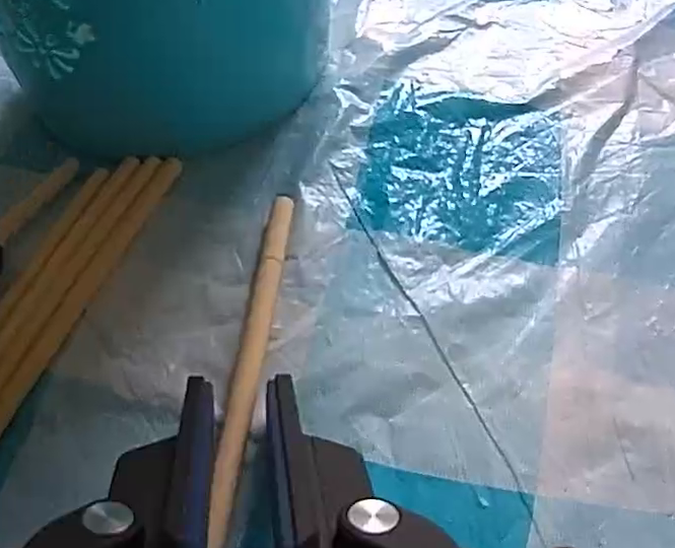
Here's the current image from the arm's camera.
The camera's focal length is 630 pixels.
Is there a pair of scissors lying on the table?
No, there are no scissors in view.

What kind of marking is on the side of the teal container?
A pale floral design

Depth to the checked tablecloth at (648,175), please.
16.2 cm.

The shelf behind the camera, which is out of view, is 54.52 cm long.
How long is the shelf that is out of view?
54.52 cm

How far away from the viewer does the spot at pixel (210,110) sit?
Looks like 15.7 cm.

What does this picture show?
A dark gripper is poised around a thin wooden stick on a plastic-covered table, with more sticks and a teal container nearby.

